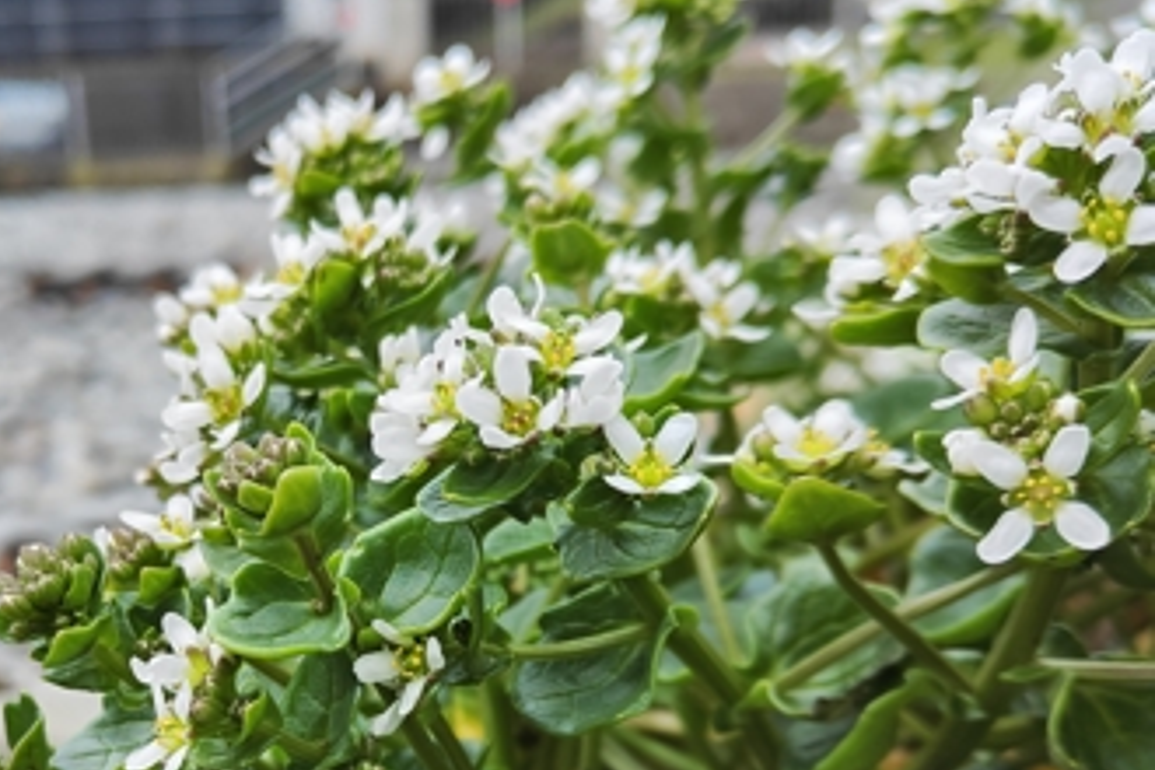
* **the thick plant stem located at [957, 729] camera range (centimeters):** 23.5
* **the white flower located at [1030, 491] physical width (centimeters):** 1.3
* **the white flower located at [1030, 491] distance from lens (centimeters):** 20.3
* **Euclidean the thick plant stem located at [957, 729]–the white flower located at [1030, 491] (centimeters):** 3.8
